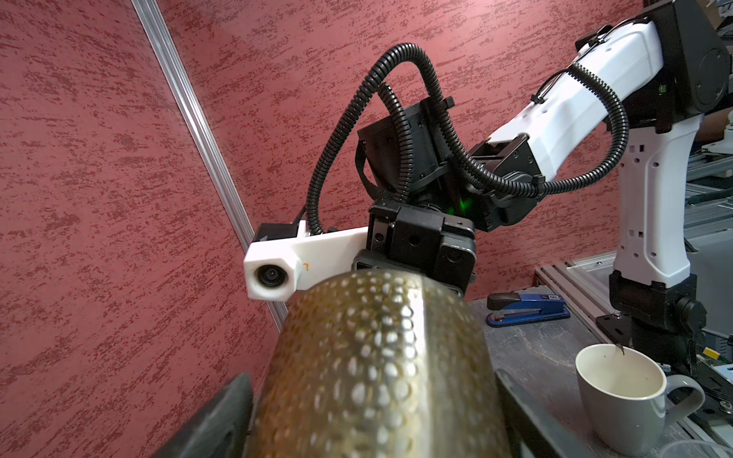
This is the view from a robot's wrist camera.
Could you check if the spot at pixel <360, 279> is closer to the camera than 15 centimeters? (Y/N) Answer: Y
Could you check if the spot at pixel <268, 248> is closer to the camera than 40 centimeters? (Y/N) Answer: Y
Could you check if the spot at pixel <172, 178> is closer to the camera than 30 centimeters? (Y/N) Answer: N
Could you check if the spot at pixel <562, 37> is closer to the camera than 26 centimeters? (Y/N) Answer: N
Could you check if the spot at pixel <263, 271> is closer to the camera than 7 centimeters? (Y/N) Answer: N
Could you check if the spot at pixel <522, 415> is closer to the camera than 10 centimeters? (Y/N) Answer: Y
